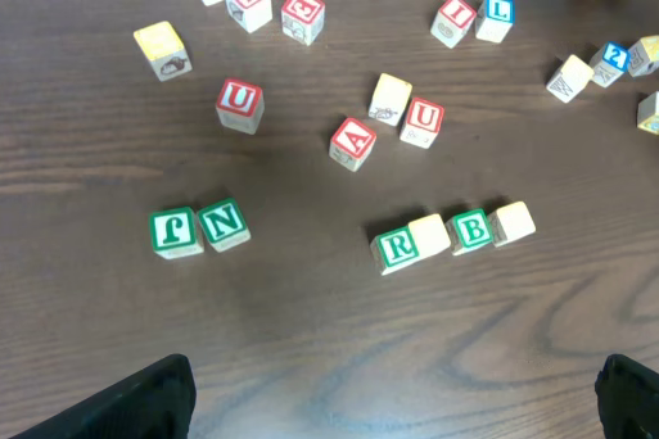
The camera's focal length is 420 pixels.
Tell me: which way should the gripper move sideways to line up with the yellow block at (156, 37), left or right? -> left
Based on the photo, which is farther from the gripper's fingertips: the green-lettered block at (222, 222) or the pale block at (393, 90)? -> pale block
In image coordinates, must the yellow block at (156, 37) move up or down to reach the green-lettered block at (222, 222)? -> down
